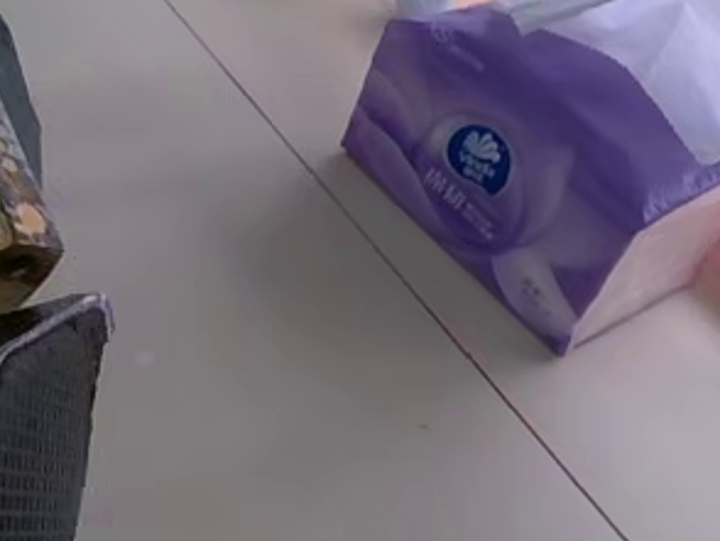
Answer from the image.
Q1. What's the depth of the surface at <491, 162> in this frame?
A1. roughly 32.6 cm

Q2. Find the depth of the surface at <451, 358>.
A2. roughly 31.3 cm

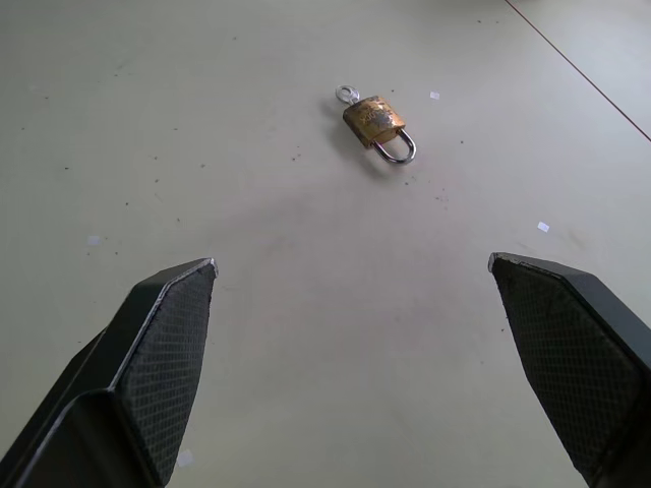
Q3. What's the depth of the surface at <107, 414> in this frame?
A3. roughly 5.6 cm

Q4. Find the depth of the surface at <406, 354>.
A4. roughly 13.8 cm

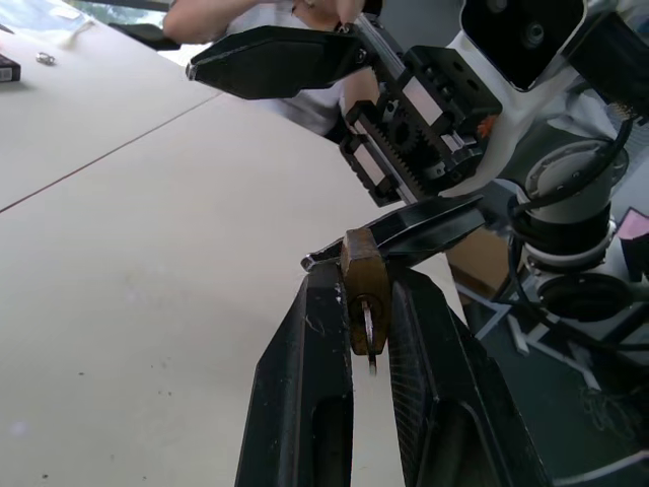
Q5. What's the depth of the surface at <350, 466> in this frame?
A5. roughly 6.1 cm

Q6. Find the depth of the surface at <212, 20>.
A6. roughly 91.3 cm

